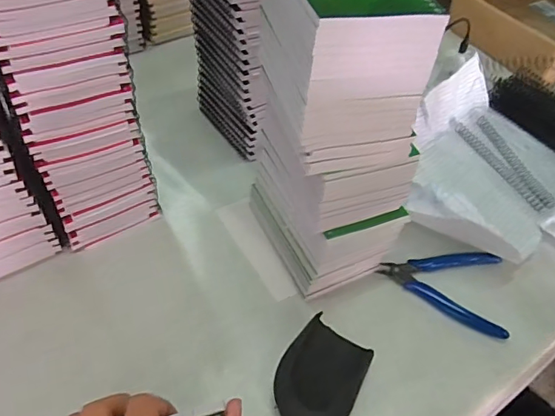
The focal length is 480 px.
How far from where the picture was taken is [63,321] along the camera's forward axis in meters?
0.445

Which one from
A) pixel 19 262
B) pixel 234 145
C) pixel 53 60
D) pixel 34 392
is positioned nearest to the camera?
pixel 53 60

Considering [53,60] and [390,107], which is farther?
[53,60]

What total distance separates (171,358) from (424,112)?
395mm

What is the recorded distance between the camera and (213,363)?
42.4 cm

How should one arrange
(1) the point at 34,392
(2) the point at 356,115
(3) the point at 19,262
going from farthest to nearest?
(3) the point at 19,262 → (1) the point at 34,392 → (2) the point at 356,115

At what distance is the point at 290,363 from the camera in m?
0.399

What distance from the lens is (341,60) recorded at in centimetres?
28.0

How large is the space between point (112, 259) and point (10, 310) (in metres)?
0.097

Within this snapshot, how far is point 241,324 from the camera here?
448 mm

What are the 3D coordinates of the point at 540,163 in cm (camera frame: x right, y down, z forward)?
(31.6, -5.4, 57.3)

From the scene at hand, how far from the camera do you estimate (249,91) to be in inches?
19.77

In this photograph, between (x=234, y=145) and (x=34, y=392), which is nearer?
(x=34, y=392)

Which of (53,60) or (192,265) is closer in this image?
(53,60)

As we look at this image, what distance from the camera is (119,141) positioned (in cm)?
43.2

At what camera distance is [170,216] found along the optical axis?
52.3cm

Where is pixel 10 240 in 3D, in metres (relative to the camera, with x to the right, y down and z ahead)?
(-0.244, 0.029, 0.446)

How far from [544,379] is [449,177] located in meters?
0.909

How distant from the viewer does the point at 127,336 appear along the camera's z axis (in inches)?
17.29

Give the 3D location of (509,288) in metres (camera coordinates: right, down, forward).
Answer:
(0.227, 0.078, 0.475)

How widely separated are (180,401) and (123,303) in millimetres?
110

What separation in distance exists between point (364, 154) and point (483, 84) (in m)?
0.375

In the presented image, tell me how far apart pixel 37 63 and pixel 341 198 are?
24.9cm
